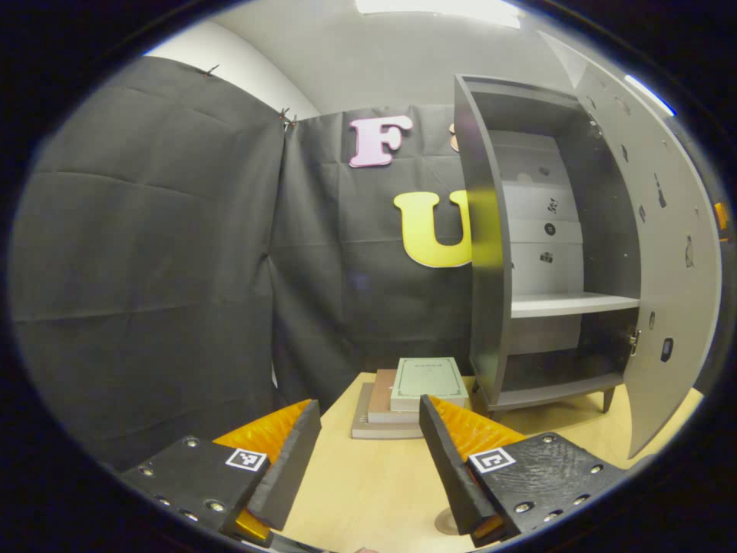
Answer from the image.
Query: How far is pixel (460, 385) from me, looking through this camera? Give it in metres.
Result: 0.519 metres.
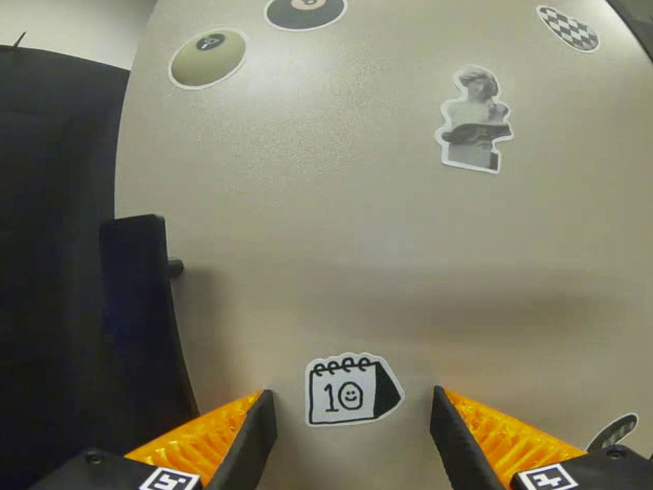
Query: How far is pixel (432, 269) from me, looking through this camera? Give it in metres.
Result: 0.141 metres.
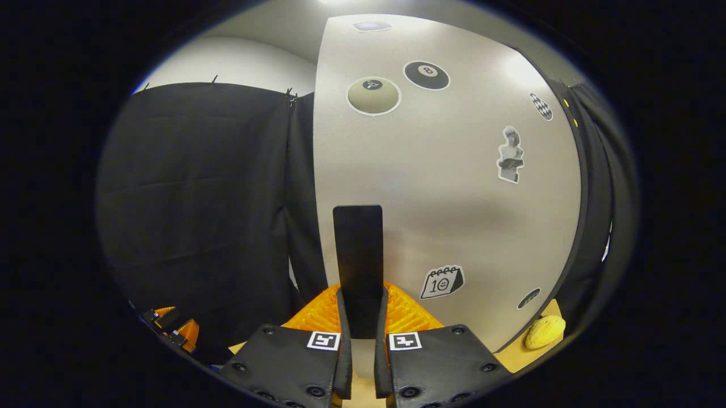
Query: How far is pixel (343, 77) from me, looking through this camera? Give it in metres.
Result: 0.139 metres.
